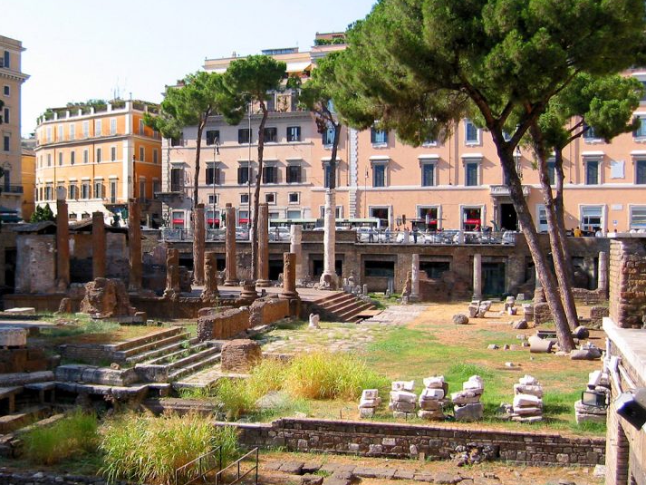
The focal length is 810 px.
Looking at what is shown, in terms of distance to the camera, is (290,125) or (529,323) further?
(290,125)

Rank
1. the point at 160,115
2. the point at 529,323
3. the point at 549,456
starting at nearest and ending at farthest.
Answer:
the point at 549,456
the point at 529,323
the point at 160,115

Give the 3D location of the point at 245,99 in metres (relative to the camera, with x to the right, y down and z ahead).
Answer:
(-4.68, -8.57, 48.79)

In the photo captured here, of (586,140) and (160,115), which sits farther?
(160,115)

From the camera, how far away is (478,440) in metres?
14.1

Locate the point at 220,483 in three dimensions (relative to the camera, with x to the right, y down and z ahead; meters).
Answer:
(-1.63, 3.84, 12.79)

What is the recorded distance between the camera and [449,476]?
1300 cm

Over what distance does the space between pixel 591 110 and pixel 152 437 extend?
83.9 feet

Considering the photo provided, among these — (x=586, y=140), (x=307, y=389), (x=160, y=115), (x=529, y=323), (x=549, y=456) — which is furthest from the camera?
(x=160, y=115)

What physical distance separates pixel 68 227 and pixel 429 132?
1917 cm

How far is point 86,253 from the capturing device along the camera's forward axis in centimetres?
4188

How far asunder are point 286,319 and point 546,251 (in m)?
15.6

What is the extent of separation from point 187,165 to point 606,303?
1279 inches

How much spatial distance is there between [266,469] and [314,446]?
1.43 metres

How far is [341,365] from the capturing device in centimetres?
1789

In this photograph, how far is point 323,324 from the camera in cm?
3100

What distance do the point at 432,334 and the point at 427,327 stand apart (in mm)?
2249

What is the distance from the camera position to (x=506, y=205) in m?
48.9

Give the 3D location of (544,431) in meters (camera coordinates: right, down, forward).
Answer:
(3.77, 3.24, 14.13)

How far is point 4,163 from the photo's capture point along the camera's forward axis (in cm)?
5280

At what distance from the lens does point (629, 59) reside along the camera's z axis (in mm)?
22303

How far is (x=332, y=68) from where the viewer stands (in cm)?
4401

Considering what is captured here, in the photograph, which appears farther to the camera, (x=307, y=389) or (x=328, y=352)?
(x=328, y=352)
